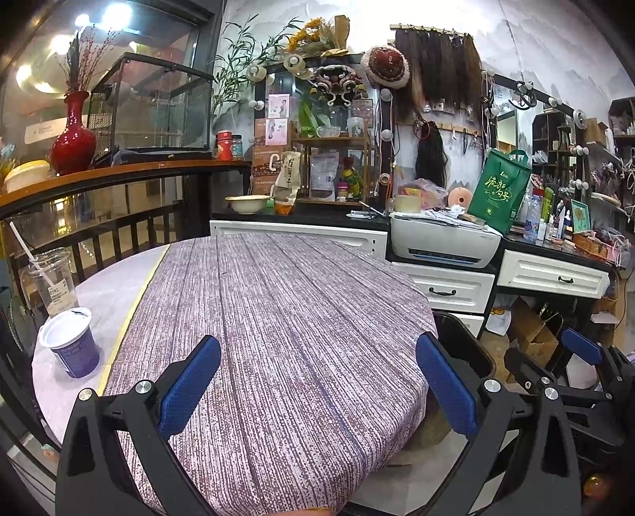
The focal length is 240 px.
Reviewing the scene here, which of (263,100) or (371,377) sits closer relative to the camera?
(371,377)

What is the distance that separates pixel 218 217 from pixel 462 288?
1.071 m

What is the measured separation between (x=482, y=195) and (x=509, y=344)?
31.98 inches

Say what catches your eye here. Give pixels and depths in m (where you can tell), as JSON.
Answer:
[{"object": "red vase", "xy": [74, 139]}, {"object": "straw", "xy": [23, 244]}, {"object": "blue yogurt cup", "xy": [72, 341]}, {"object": "purple-striped tablecloth", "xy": [278, 318], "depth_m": 0.337}]

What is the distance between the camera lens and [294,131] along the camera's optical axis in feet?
3.175

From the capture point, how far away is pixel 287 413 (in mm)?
187

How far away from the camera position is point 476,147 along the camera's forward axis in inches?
36.73

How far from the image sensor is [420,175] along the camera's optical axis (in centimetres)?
104.7

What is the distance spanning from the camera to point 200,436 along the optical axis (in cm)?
15.0

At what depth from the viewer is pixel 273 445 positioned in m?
0.154

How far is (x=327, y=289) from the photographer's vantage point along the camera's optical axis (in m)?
0.427

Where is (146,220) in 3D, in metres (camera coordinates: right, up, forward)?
(-1.082, 0.290, 1.238)

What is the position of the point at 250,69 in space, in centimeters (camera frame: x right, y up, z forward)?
(-38.7, 112.3, 101.0)

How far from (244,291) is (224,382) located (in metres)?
0.207

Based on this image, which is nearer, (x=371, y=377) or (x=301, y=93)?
(x=371, y=377)

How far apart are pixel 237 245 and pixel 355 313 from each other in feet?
1.449

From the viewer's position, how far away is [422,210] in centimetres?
88.6
